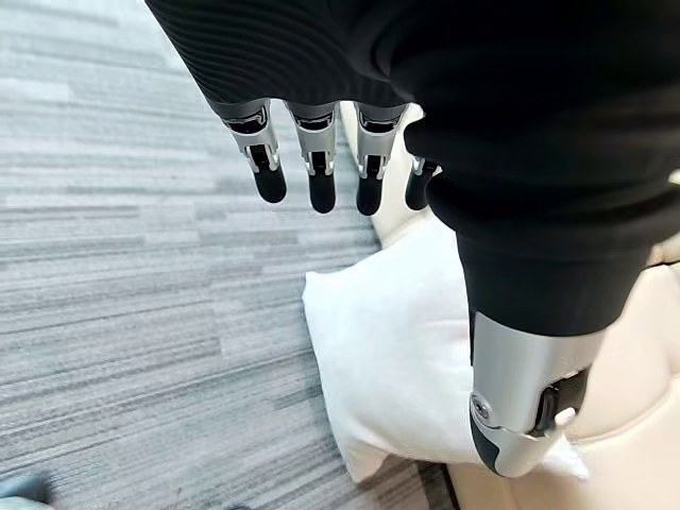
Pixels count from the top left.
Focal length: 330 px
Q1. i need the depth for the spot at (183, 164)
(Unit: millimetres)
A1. 665 millimetres.

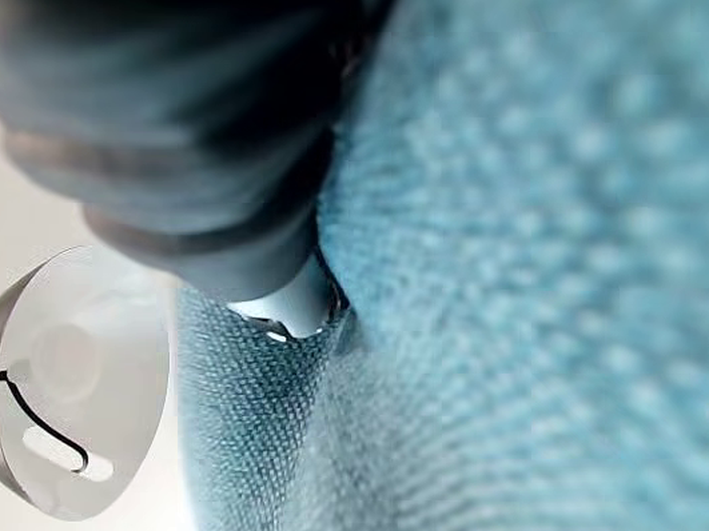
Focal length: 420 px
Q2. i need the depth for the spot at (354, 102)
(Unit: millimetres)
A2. 70 millimetres.

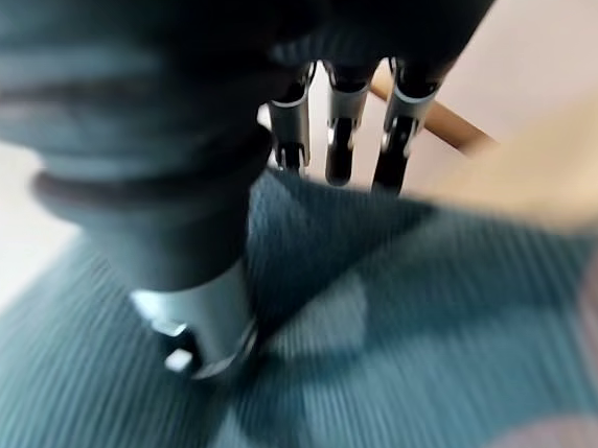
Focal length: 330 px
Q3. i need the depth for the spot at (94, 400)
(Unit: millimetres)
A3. 64 millimetres.

